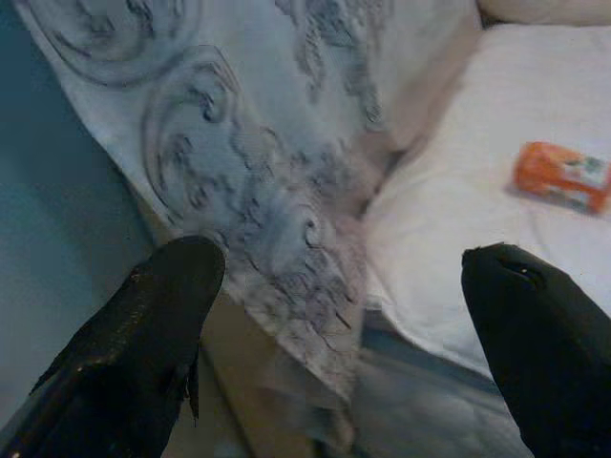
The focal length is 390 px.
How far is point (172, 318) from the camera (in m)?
0.073
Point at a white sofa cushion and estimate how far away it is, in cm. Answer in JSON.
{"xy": [431, 210], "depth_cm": 46.9}
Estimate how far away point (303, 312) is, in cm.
31.7
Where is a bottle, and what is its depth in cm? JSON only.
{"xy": [550, 171], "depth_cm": 43.3}
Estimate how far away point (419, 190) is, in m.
0.505
